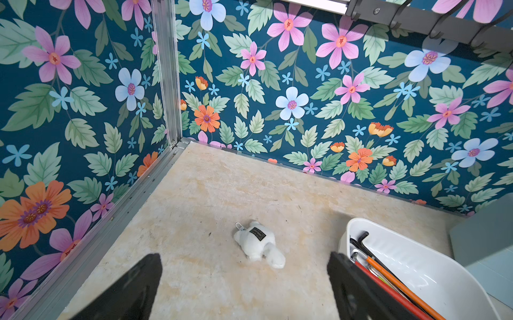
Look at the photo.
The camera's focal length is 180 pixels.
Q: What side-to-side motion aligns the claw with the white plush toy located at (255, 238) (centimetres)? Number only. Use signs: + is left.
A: -1.1
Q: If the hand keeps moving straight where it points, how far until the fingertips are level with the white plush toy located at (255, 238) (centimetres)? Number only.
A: 17.9
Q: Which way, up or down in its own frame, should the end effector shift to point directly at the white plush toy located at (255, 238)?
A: down
